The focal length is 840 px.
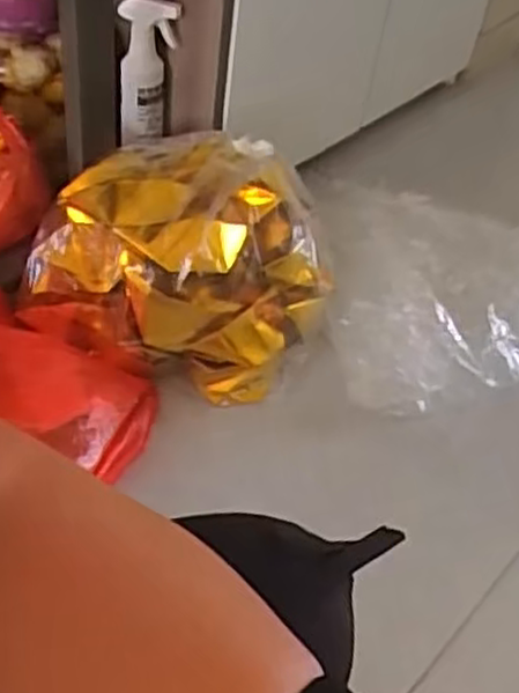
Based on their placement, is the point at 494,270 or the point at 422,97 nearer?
the point at 494,270

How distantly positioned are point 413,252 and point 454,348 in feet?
0.56

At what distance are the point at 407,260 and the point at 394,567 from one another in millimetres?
454

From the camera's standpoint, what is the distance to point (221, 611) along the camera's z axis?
0.28 metres

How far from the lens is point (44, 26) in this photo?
1.03 metres

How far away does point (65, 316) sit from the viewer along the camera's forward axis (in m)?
1.00

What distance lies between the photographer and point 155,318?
95.1cm

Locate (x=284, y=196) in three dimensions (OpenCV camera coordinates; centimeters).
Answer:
(2.9, -18.1, 102.3)

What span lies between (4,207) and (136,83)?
28.9 cm

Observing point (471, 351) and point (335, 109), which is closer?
point (471, 351)

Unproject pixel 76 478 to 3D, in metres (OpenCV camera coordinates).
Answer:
(-0.066, 0.048, 0.297)

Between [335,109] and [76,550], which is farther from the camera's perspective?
[335,109]

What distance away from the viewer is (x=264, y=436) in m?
1.02

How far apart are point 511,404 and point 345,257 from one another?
0.28 m

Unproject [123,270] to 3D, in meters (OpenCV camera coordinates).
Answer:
(-0.153, -0.085, 0.928)

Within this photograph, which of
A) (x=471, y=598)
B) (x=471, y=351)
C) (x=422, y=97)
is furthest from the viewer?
(x=422, y=97)

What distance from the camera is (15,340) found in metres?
0.91

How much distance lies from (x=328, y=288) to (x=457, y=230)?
0.25 meters

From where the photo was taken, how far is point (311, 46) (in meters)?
1.36

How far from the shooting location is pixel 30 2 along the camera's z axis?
3.276 ft

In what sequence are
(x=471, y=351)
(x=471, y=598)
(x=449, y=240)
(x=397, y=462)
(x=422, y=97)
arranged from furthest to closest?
(x=422, y=97) → (x=449, y=240) → (x=471, y=351) → (x=397, y=462) → (x=471, y=598)

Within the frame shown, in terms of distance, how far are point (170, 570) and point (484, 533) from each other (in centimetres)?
73.5

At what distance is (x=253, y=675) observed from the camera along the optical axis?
25.8cm
